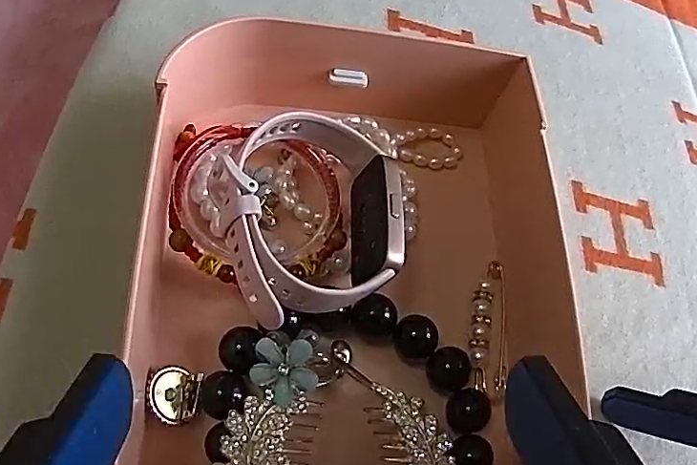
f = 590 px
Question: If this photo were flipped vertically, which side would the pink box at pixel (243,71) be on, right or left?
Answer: left

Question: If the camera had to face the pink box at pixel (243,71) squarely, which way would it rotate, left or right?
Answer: left

